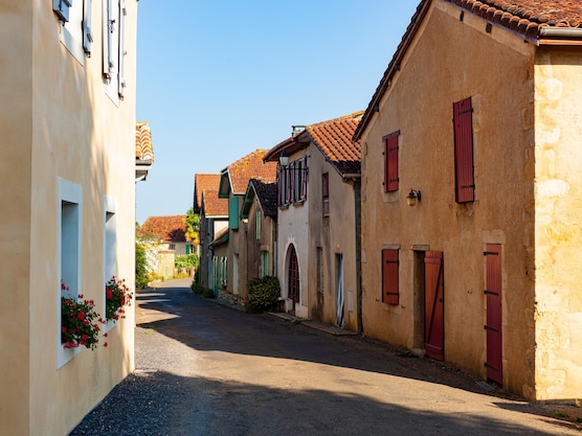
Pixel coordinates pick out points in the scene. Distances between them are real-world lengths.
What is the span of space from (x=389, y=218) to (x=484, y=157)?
16.8 feet

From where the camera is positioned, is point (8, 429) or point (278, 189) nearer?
point (8, 429)

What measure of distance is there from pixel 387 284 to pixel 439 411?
7.47m

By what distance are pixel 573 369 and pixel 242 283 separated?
2592cm

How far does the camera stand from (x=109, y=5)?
9066 millimetres

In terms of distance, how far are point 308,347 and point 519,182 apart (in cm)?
717

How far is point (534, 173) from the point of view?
9910mm

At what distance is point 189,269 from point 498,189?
6396 centimetres

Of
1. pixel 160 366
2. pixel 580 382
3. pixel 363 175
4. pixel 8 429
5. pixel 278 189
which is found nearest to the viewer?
pixel 8 429

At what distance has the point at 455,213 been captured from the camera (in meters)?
12.9

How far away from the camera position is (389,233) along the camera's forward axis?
16.6 meters

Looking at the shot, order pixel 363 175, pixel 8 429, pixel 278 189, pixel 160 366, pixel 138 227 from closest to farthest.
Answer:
pixel 8 429 → pixel 160 366 → pixel 363 175 → pixel 278 189 → pixel 138 227

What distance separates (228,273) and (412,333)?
24.6 m

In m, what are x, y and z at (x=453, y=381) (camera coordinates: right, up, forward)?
(2.47, -2.48, 11.79)

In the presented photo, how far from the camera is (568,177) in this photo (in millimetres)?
9979

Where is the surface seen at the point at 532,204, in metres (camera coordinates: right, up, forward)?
(3.09, 0.17, 9.96)

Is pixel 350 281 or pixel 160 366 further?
pixel 350 281

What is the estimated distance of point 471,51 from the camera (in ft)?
39.5

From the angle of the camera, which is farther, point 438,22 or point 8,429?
point 438,22

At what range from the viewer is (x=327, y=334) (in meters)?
19.6

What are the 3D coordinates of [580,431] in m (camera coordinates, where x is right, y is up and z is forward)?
(3.05, -2.25, 8.21)

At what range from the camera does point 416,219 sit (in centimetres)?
1490

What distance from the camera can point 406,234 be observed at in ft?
50.8
